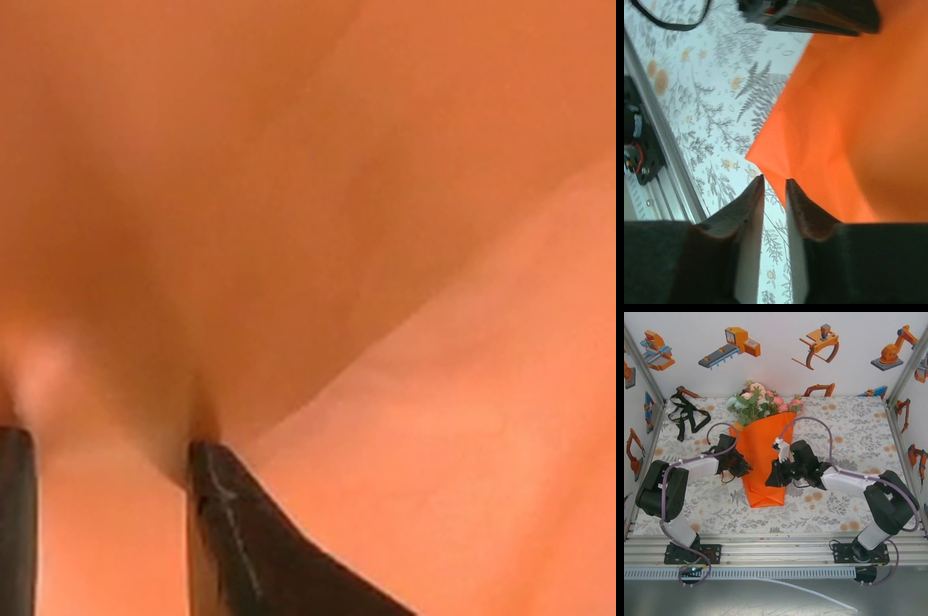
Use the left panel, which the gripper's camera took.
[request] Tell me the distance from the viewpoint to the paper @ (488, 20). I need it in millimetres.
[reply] Somewhere near 149 mm.
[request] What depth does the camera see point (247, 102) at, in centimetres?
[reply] Depth: 13.4 cm.
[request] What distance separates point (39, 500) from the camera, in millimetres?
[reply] 147 mm, roughly.
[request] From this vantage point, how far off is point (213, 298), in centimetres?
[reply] The camera is 14.6 cm from point (213, 298).
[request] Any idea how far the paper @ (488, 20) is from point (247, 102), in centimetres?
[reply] Around 3.3 cm, point to point.
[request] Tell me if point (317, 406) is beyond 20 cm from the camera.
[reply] No.
